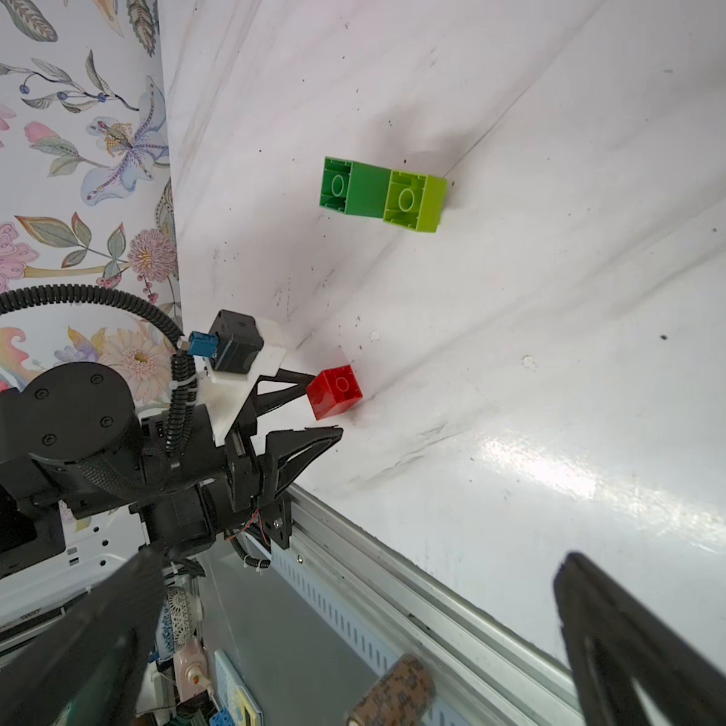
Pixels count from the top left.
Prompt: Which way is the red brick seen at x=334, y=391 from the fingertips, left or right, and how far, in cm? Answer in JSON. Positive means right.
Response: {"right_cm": -2.3}

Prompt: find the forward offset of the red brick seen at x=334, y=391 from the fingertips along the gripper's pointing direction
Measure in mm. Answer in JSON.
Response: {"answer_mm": 253}

